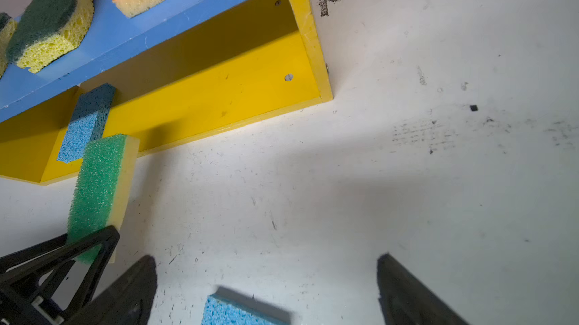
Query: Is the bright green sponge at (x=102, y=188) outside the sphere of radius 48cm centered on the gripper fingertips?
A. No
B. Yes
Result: A. No
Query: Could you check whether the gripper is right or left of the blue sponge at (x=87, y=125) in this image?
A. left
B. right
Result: B. right
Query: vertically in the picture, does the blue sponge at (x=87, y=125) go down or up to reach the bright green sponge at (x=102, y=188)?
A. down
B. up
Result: A. down
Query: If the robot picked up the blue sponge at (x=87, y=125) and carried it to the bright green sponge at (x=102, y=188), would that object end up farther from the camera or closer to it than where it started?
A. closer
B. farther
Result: A. closer
